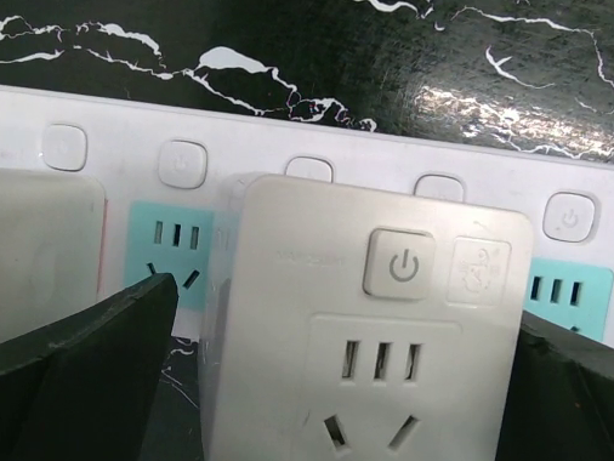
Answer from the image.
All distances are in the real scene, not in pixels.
| the spot at pixel <237, 390> / the spot at pixel <401, 380> distance | 1.2 inches |
| the spot at pixel <367, 456> / the spot at pixel <37, 176> distance | 4.5 inches |
| the spot at pixel <7, 229> / the spot at pixel <602, 86> distance | 7.7 inches |
| the spot at pixel <401, 380> vs the spot at pixel <602, 86> closest | The spot at pixel <401, 380> |
